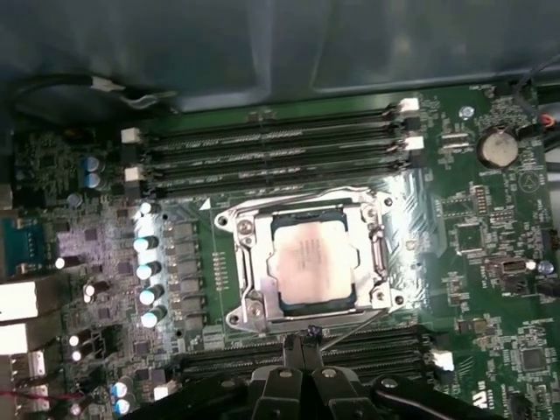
Depth of the socket near (254, 288) from the viewer?
[A] 11.1 inches
[B] 7.7 inches
[C] 16.2 inches
-> [B]
What depth would a depth sensor at the camera report for the cpu near (312, 270)?
[A] 7.5 inches
[B] 16.4 inches
-> [A]
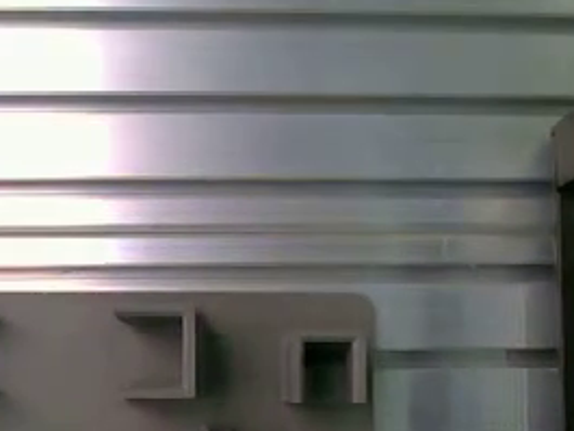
Depth of the spot at (161, 302) from the viewer?
[A] 15.2 inches
[B] 9.2 inches
-> [A]
What depth would a depth sensor at the camera report for the spot at (133, 371)?
[A] 32.5 inches
[B] 14.8 inches
-> [B]
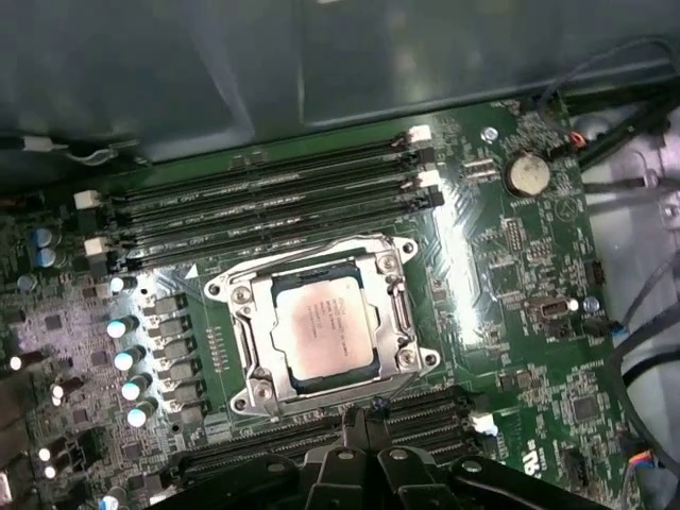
Depth of the cpu near (322, 325) from the viewer?
[A] 4.2 inches
[B] 2.3 inches
[C] 7.7 inches
[D] 1.3 inches
-> [C]
What depth would a depth sensor at the camera report for the socket near (243, 368)?
[A] 3.0 inches
[B] 7.7 inches
[C] 4.8 inches
[D] 1.9 inches
-> [B]
